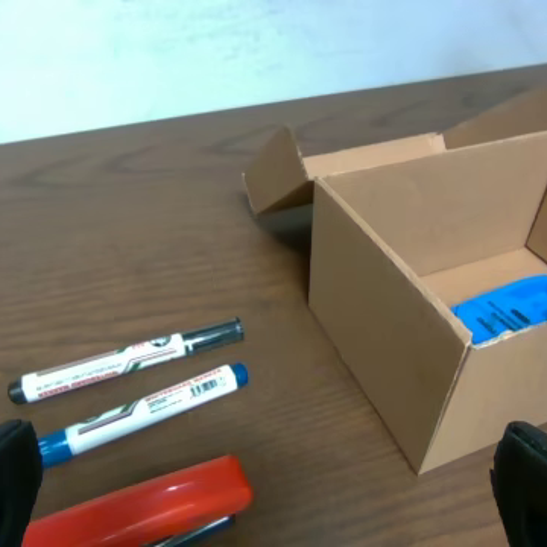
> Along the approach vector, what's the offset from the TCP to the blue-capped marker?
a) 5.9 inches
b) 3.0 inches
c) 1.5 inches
a
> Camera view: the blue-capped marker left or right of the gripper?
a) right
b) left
b
